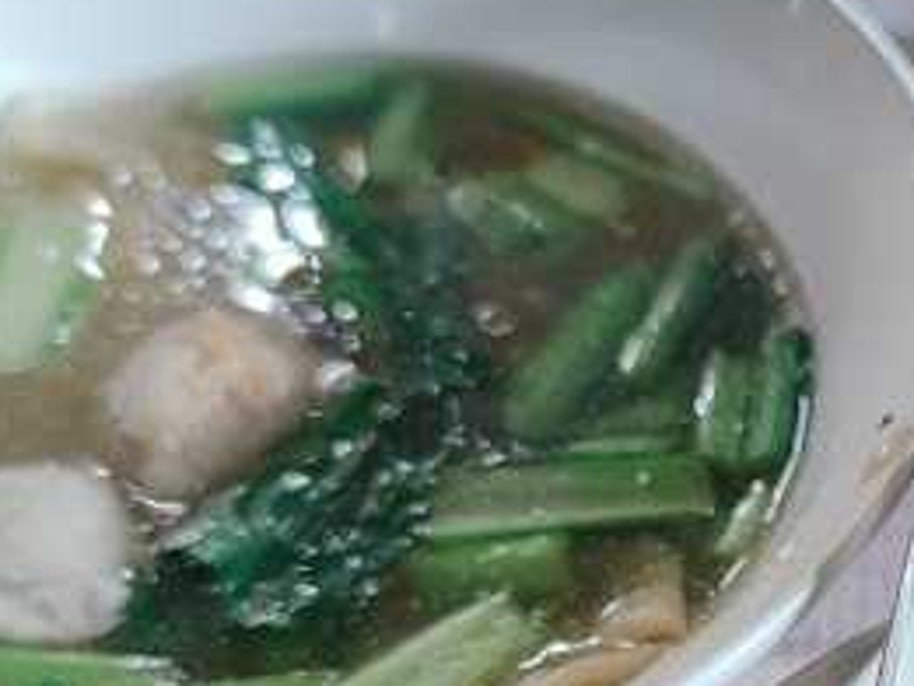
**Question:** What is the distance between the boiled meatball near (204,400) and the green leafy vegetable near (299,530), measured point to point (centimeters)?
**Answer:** 2.5 centimeters

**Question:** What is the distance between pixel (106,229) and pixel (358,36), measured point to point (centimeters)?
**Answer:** 5.3 centimeters

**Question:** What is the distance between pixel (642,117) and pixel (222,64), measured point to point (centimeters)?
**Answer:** 6.6 centimeters

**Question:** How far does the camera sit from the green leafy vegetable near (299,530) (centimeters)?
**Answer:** 43.4 centimeters

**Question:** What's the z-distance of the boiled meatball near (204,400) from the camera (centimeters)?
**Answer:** 44.3 centimeters

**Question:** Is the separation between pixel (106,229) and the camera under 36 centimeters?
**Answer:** nope

